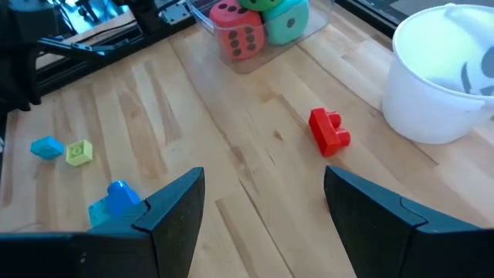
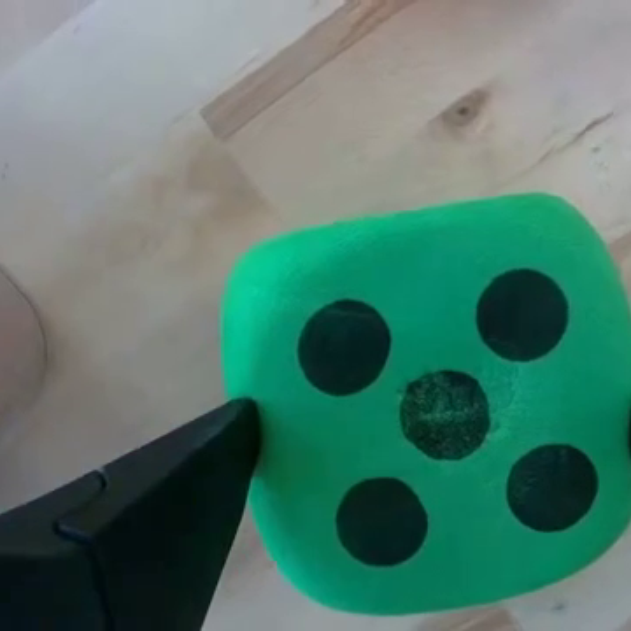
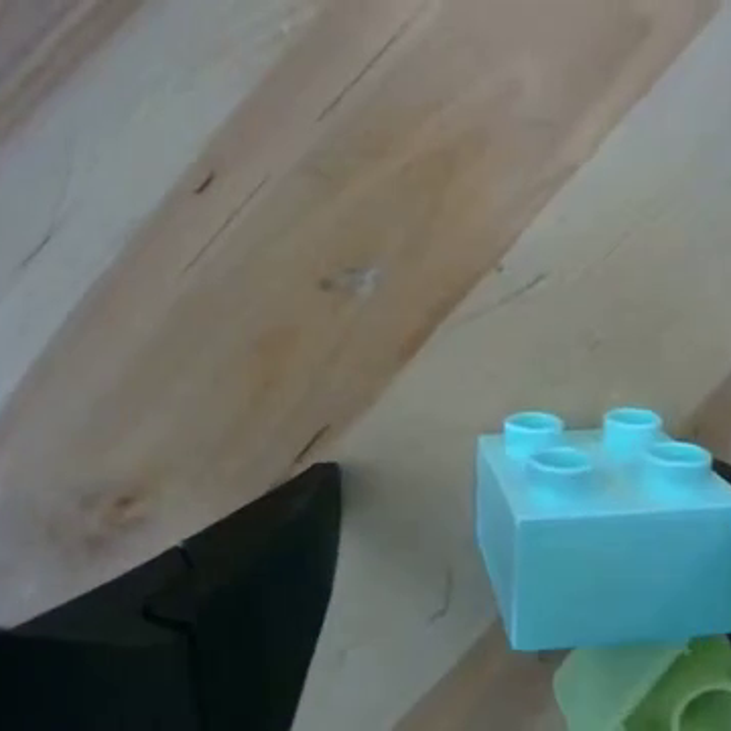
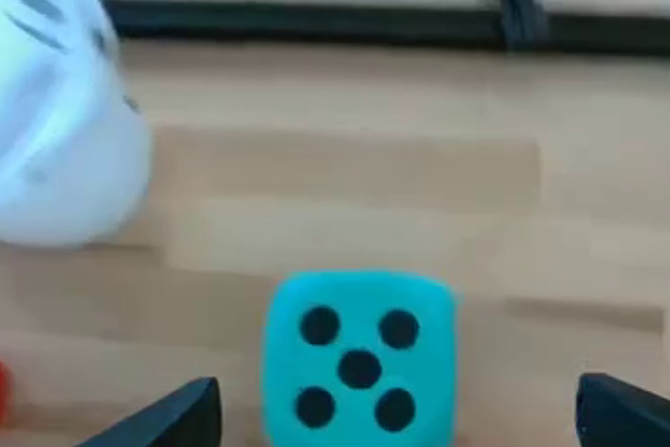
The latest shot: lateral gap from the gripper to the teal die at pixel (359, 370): Left 10 mm
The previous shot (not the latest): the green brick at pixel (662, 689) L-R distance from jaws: Right 21 mm
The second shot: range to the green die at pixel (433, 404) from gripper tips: 5 mm
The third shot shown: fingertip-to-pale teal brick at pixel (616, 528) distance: 31 mm
